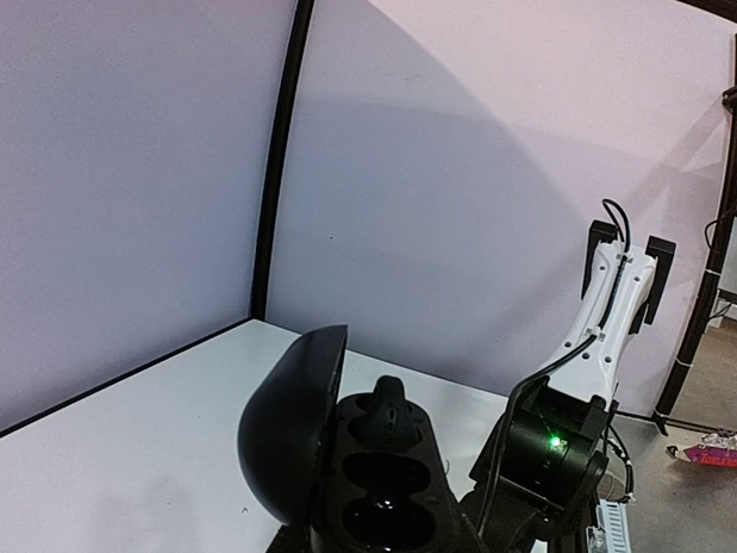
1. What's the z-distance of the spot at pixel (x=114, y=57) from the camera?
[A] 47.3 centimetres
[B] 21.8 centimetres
[A] 47.3 centimetres
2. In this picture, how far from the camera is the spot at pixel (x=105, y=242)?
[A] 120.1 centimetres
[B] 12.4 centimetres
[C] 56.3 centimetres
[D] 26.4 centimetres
[C] 56.3 centimetres
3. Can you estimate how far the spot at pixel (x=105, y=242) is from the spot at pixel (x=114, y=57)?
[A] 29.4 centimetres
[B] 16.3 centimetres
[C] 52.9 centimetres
[A] 29.4 centimetres
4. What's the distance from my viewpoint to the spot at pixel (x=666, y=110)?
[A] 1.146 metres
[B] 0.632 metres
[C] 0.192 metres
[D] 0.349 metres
[B] 0.632 metres
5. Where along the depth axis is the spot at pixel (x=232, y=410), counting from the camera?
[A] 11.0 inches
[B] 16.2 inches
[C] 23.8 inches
[C] 23.8 inches
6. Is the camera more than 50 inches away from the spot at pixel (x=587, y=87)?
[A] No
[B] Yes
[A] No
